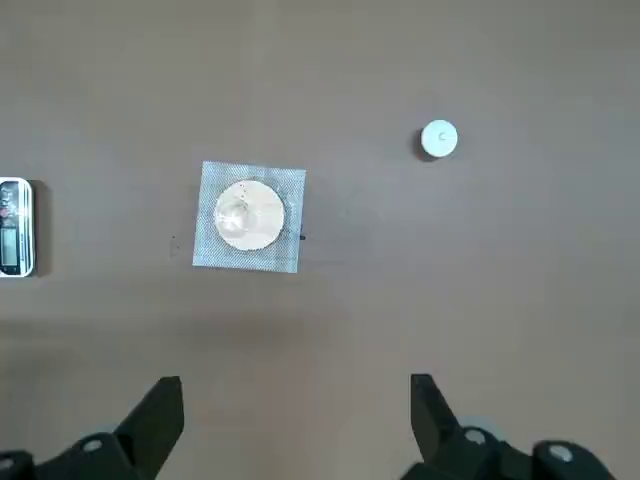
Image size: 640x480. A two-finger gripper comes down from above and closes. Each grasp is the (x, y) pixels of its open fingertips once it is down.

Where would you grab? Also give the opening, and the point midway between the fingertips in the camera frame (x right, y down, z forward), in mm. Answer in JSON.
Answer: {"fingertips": [[420, 123], [448, 161]], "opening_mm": 71, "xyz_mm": [171, -150, 584]}

